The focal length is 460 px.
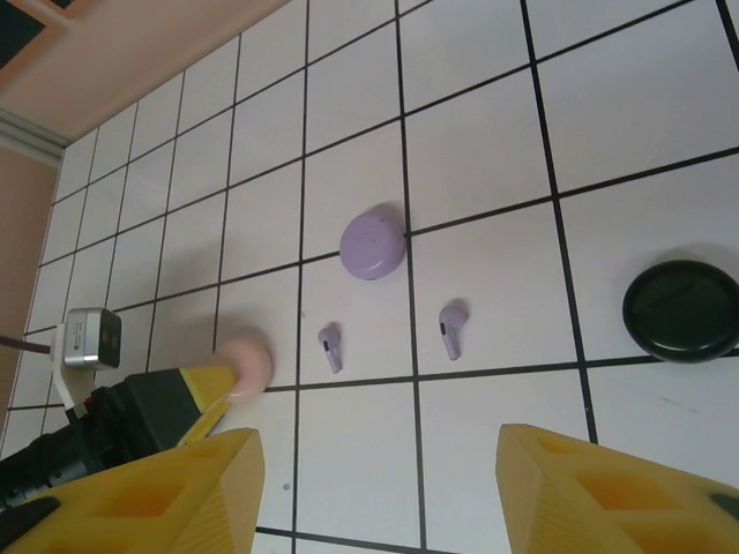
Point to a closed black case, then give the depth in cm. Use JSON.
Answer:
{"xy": [682, 311], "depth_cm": 20.9}

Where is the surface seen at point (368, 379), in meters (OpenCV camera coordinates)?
(0.000, 0.067, 0.312)

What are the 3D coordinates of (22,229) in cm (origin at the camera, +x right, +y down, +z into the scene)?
(-53.9, -8.2, 70.2)

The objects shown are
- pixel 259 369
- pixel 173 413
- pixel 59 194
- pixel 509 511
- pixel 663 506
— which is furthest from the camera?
pixel 59 194

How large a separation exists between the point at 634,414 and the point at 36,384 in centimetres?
66.0

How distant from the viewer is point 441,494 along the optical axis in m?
0.265

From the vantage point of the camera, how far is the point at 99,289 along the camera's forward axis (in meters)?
0.546

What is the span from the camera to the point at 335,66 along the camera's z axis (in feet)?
1.350

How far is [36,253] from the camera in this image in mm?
680

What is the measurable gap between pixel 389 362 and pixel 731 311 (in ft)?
0.610

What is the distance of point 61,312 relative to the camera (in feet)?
1.921

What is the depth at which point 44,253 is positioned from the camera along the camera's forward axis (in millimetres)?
665

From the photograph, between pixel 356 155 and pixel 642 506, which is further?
pixel 356 155

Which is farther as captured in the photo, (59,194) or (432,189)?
(59,194)

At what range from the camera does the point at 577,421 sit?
0.237 m

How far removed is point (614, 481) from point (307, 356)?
29.0 centimetres

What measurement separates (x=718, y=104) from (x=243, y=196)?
365mm

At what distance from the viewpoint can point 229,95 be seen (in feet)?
1.626

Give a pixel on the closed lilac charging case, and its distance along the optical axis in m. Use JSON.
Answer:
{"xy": [373, 242], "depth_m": 0.315}
